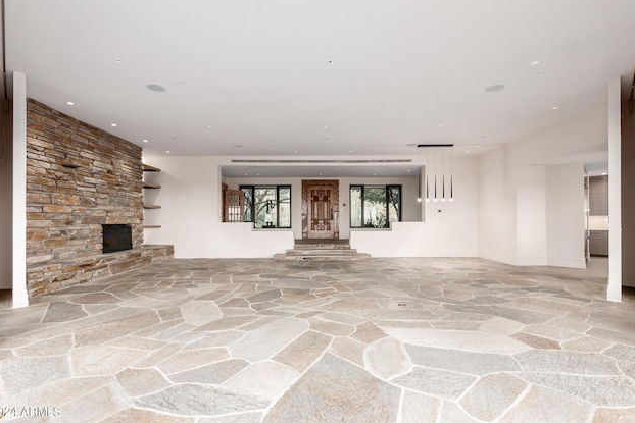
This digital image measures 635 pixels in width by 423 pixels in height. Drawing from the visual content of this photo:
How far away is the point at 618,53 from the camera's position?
3676mm

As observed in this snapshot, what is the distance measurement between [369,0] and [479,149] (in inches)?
289

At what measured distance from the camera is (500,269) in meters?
7.12

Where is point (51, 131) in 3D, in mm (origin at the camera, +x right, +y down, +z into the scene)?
(-5146, -1541, 5498)

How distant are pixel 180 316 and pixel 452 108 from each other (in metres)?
5.82

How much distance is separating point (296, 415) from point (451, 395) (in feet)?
3.70

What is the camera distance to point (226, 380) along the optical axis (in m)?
2.24

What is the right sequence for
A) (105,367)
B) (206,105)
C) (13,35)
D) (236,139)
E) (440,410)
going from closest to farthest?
1. (440,410)
2. (105,367)
3. (13,35)
4. (206,105)
5. (236,139)

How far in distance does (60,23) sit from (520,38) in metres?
5.17

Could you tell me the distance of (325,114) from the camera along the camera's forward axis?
5.80 meters

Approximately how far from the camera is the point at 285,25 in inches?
123

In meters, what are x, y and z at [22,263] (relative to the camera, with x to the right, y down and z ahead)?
(-4.39, 0.78, 4.22)

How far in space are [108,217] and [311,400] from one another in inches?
282

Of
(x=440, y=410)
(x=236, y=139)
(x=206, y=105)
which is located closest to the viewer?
(x=440, y=410)

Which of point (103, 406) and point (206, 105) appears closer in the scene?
point (103, 406)

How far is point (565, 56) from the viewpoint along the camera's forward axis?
147 inches

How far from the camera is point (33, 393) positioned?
2.08 meters

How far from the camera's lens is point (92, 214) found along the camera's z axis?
6424mm

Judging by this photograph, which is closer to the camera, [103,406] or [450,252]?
[103,406]

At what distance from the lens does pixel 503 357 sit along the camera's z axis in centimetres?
263

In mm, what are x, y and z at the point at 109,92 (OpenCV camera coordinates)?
(-3466, -1994, 4749)

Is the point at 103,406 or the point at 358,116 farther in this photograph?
the point at 358,116

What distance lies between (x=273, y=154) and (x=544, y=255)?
8358mm
